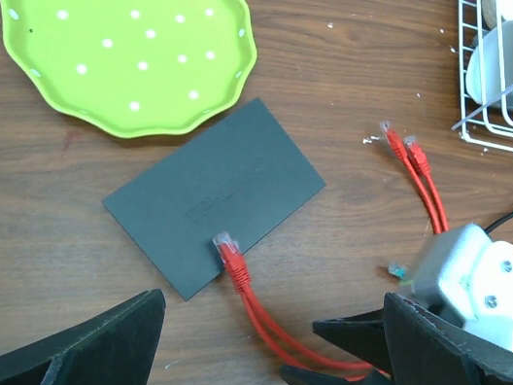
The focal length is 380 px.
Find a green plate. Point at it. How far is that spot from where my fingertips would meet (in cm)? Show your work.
Where the fingertips would meet: at (272, 299), depth ≈ 14.8 cm
Green plate: at (136, 67), depth ≈ 31.8 cm
Ahead = object depth − fingertip depth = 31.8 − 14.8 = 17.0 cm
Right of the fingertips ≈ -12.4 cm
Down from the fingertips ≈ -16.7 cm
Straight-line distance = √(ahead² + right² + down²) = √(17.0² + (-12.4)² + (-16.7)²) = 26.9 cm
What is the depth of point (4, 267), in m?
0.275
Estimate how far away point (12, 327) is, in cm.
27.2
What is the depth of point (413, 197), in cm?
40.3
